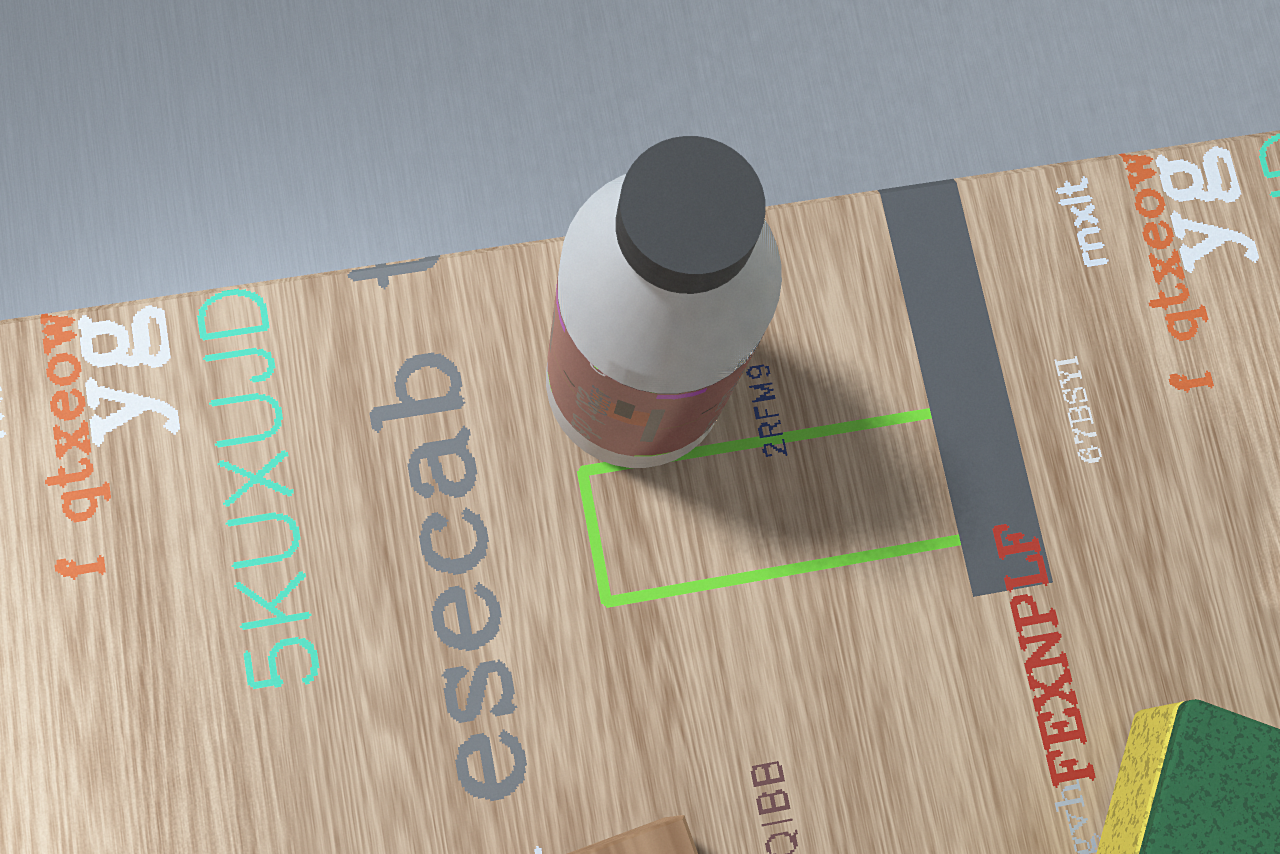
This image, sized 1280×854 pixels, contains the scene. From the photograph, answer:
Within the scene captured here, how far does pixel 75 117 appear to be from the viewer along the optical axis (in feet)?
4.65

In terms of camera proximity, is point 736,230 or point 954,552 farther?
point 954,552

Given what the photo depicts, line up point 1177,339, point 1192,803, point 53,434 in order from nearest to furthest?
point 1192,803
point 53,434
point 1177,339

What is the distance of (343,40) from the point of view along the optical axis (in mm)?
1455

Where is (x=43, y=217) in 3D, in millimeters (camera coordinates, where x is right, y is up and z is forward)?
(-485, 170, 1396)

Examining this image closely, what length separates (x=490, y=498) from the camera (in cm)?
47.3

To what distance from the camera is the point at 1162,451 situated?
493mm

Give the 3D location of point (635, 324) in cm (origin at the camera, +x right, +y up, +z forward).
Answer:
(-0.1, 2.2, 37.4)

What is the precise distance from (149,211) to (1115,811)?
3.669ft

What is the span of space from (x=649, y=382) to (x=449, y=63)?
3.676 ft

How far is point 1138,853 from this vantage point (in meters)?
0.43

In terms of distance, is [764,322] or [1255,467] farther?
[1255,467]

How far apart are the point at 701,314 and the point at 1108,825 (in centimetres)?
19.6

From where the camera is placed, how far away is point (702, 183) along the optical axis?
0.35 m

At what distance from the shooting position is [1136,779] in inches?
17.83

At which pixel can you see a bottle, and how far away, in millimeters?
[661, 302], 366 millimeters

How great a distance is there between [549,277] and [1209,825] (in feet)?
0.75

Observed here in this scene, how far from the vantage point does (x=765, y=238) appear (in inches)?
15.10
